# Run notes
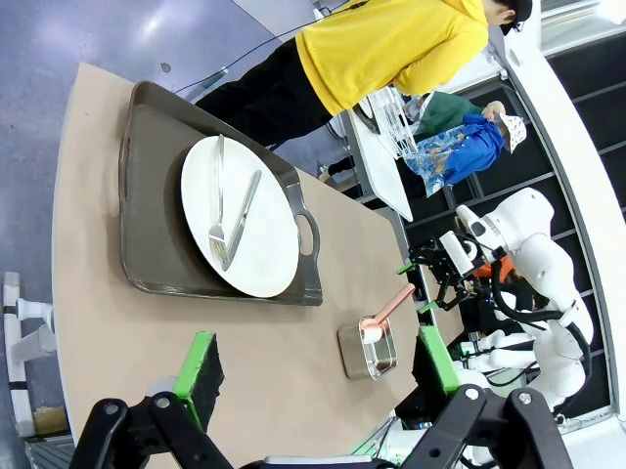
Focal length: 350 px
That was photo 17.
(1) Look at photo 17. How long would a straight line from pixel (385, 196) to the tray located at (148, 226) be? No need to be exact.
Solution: 125 centimeters
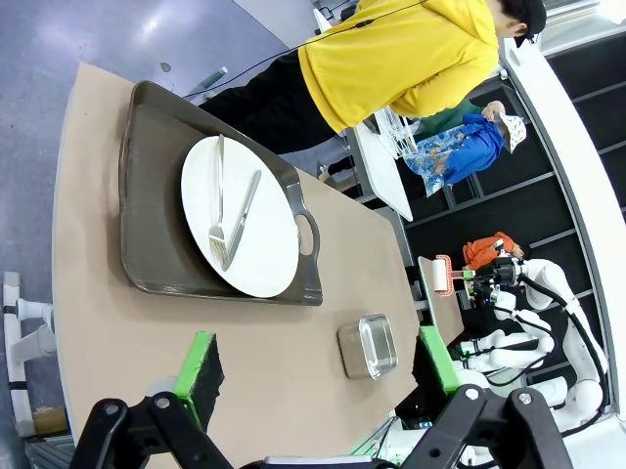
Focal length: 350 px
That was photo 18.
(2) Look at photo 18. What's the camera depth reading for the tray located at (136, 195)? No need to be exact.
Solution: 38 centimeters
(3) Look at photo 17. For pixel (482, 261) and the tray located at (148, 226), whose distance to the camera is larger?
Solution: pixel (482, 261)
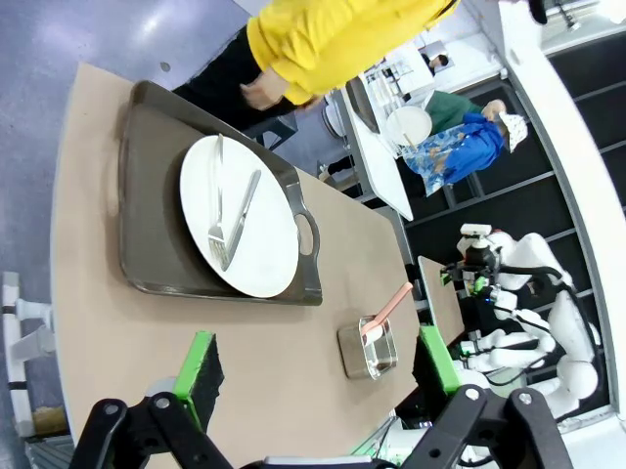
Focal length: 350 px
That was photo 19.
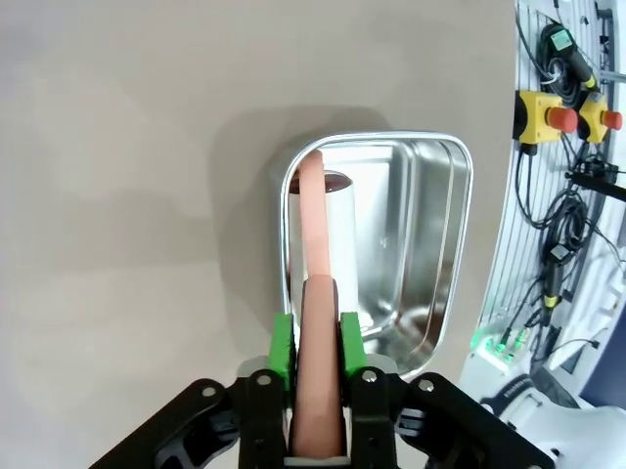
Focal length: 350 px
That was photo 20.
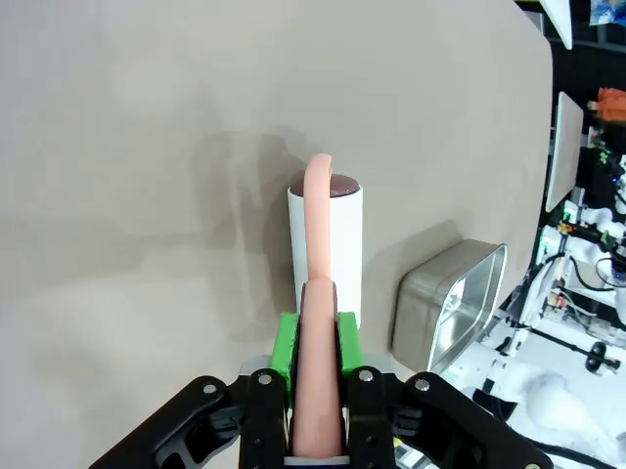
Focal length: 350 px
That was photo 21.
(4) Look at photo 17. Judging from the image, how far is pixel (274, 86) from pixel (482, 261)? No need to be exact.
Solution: 86 centimeters
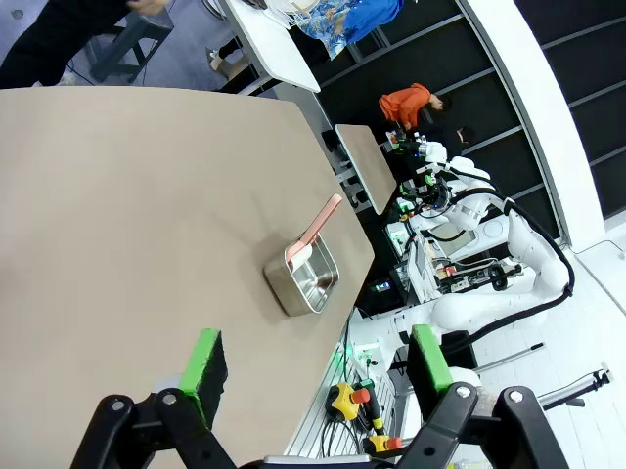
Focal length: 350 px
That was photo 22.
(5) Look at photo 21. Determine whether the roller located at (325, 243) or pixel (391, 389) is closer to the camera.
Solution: pixel (391, 389)
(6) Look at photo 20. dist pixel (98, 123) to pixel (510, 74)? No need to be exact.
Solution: 32 centimeters
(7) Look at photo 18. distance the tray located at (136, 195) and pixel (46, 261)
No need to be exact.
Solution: 92 centimeters
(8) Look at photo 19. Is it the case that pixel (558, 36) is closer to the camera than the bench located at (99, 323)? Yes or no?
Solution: no
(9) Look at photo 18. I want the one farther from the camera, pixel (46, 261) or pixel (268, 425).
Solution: pixel (46, 261)
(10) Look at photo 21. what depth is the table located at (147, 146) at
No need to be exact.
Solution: 15 centimeters
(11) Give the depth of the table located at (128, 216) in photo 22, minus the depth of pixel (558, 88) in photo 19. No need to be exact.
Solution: -298 centimeters
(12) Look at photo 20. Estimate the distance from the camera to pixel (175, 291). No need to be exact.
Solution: 22 centimeters
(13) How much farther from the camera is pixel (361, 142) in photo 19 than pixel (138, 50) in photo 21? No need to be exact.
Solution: 135 centimeters
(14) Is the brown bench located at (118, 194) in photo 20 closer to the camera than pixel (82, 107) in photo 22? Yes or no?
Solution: yes
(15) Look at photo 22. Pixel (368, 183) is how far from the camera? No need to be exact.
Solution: 208 centimeters
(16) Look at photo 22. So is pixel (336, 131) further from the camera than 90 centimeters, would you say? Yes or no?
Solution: yes
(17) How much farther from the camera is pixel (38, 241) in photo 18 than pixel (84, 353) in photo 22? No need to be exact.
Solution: 67 centimeters
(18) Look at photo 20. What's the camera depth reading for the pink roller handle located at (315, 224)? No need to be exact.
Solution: 17 centimeters
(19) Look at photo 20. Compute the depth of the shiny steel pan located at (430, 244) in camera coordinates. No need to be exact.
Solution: 25 centimeters
